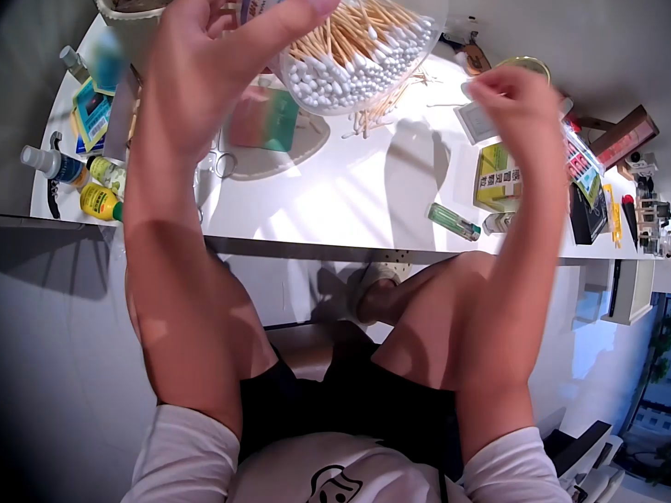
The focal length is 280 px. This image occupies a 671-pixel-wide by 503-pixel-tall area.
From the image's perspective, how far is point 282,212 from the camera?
30.5 centimetres

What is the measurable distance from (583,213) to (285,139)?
1.815 ft

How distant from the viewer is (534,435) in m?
0.160

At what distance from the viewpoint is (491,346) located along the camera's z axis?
214 millimetres

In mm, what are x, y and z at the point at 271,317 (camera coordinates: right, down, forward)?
(-157, 160, 662)

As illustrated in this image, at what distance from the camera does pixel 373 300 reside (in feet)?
2.041

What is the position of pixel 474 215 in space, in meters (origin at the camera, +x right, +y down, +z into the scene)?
(0.193, -0.050, 0.358)

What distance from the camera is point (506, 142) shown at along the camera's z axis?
0.563 ft

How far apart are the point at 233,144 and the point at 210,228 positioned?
9.5 cm

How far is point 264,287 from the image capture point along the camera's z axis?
0.659m

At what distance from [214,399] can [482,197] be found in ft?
1.302

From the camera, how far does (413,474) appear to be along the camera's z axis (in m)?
0.195

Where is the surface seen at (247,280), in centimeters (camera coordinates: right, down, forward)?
(-21.1, 7.1, 64.9)

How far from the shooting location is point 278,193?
0.992ft

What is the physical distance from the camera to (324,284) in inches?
27.56
